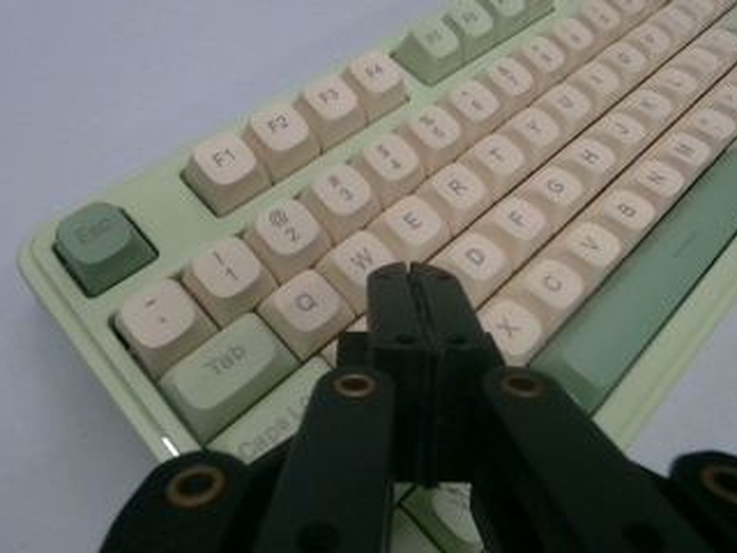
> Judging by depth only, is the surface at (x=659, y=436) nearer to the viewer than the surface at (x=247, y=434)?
no
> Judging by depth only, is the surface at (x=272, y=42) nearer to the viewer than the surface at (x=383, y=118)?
no
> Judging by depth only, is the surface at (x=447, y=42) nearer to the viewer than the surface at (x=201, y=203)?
no
